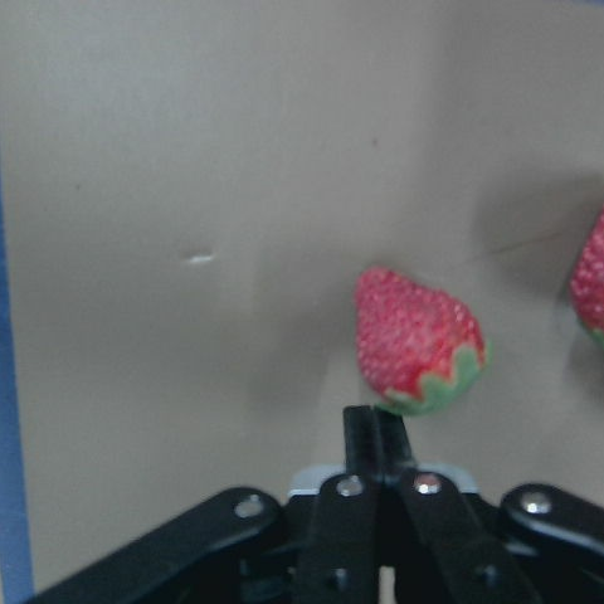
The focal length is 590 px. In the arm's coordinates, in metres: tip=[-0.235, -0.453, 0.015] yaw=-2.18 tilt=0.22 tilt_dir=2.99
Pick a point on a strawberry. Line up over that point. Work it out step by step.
Strawberry: pixel (423, 352)
Where the gripper would land: (373, 442)
Offset right in the picture ≈ 0.008 m
Offset up in the picture ≈ 0.035 m
Picture right, in the arm's axes = (cos(yaw), sin(yaw)) = (cos(-2.18), sin(-2.18)) = (-0.572, -0.820)
Picture up, in the arm's axes = (-sin(yaw), cos(yaw)) = (0.820, -0.572)
Move = offset right * picture right + offset up * picture up = 0.008 * (-0.572, -0.820) + 0.035 * (0.820, -0.572) = (0.024, -0.027) m
Goal = tip + move = (-0.235, -0.453) + (0.024, -0.027) = (-0.211, -0.480) m
Distance to move = sqrt(0.024^2 + (-0.027)^2) = 0.036 m
Lined up already (within 0.02 m)? 0.036 >= 0.02, so no
